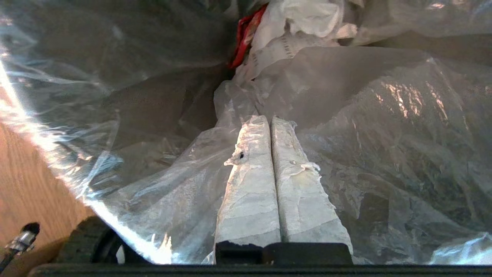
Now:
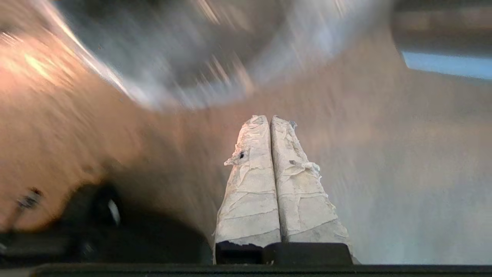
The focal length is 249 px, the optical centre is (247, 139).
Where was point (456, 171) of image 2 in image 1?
out of view
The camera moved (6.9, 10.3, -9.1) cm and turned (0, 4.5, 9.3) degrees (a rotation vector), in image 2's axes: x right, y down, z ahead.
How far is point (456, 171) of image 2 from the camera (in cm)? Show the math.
In image 1: out of view, so can't triangulate
Depth ≈ 62.6 cm
